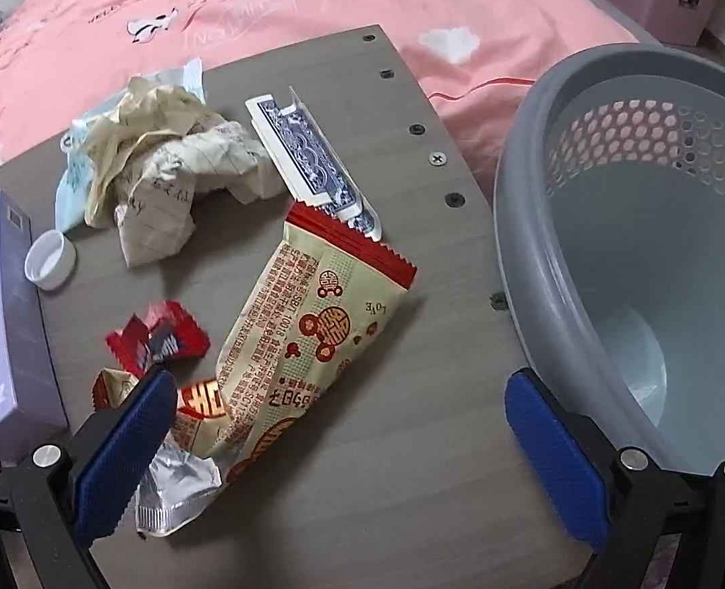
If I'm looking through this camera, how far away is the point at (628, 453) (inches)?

about 2.8 inches

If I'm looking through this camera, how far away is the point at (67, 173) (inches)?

about 7.3 inches

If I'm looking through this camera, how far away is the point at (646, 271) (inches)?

about 12.4 inches

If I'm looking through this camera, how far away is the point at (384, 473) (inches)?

about 4.9 inches

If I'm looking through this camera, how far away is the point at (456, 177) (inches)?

about 6.7 inches

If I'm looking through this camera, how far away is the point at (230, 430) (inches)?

about 4.5 inches

